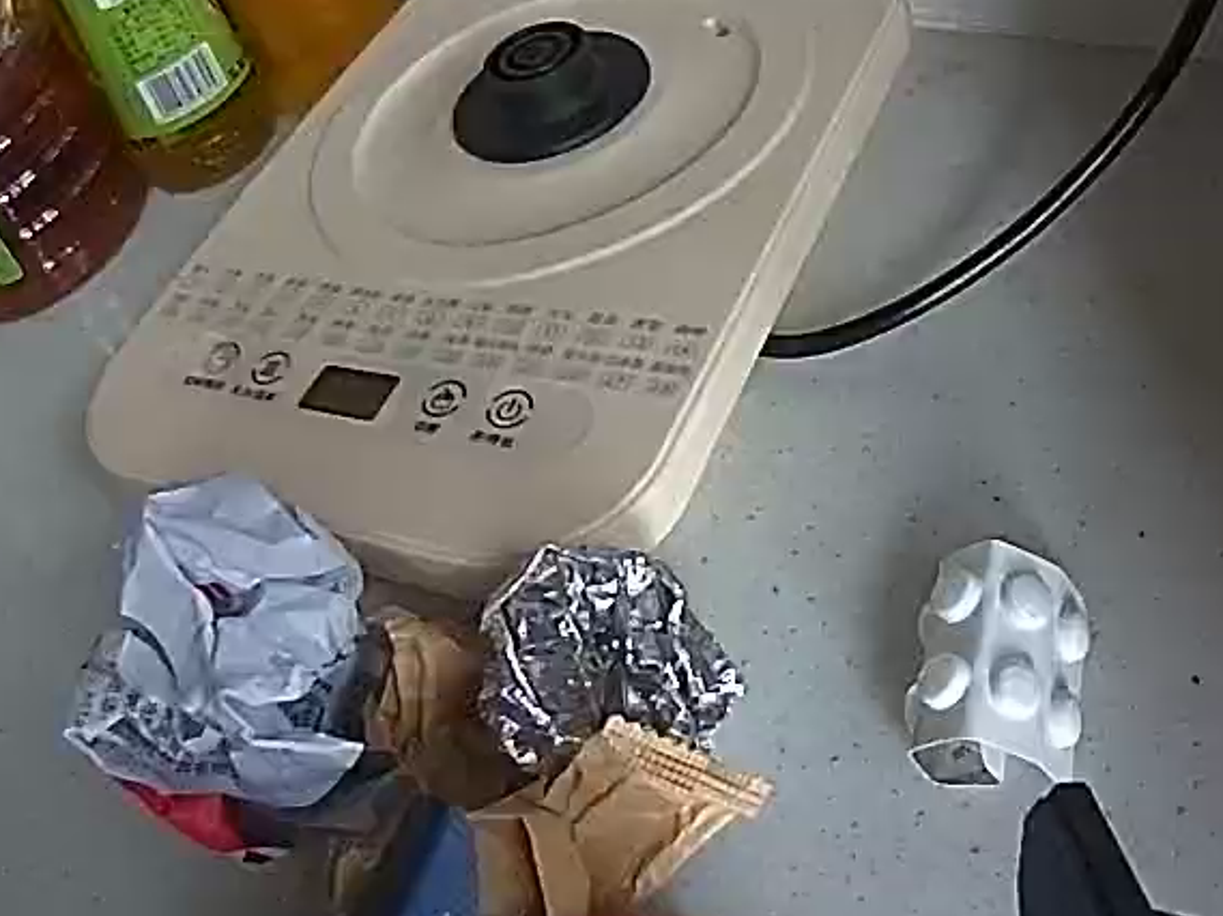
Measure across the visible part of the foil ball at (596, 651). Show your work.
Physical span ≈ 4.4 cm
Edge pixels: (480, 676), (708, 629)
Span in pixels = √((708 - 480)² + (676 - 629)²) = 233 px
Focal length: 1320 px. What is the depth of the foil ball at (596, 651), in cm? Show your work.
Depth = focal length · physical span / span in pixels = 1320 · 4.4 / 233 = 24.9 cm
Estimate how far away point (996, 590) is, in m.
0.237
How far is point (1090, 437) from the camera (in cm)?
28.1
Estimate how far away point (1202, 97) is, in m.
0.342
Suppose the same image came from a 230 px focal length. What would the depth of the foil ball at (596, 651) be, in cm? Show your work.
Depth = focal length · physical span / span in pixels = 230 · 4.4 / 233 = 4.3 cm
